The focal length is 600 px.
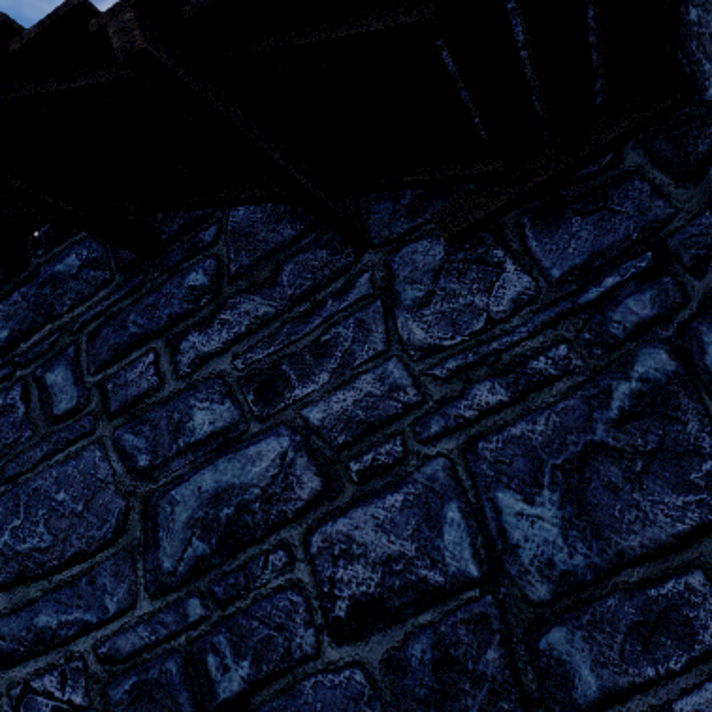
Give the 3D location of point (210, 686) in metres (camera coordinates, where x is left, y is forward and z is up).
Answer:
(0.71, 3.35, -1.67)

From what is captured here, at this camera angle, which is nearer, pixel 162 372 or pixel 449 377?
pixel 449 377

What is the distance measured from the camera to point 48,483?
162 inches

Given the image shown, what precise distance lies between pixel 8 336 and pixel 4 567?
1.51 metres

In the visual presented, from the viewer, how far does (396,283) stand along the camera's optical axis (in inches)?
130

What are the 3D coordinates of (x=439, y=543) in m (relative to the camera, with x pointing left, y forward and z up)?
(-0.42, 2.94, -0.89)

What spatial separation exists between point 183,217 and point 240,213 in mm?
437

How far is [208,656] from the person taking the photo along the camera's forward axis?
3383 mm

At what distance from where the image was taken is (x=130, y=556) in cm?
372

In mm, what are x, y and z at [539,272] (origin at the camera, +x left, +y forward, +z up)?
(-943, 2957, 431)

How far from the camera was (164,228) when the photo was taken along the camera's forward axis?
4.12 m

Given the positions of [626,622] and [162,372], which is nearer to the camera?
[626,622]

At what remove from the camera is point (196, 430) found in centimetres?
370

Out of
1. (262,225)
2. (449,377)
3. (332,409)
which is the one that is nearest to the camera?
(449,377)

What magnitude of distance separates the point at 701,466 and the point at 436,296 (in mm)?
1511

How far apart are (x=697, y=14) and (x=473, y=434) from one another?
204cm

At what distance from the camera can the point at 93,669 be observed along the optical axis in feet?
12.1

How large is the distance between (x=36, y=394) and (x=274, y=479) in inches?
75.0

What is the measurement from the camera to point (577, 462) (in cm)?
272

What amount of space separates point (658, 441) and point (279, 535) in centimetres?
197

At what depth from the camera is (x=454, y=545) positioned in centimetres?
291

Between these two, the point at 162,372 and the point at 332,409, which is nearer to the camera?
the point at 332,409

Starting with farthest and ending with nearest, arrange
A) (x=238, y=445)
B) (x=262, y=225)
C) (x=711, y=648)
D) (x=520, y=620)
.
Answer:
(x=262, y=225), (x=238, y=445), (x=520, y=620), (x=711, y=648)
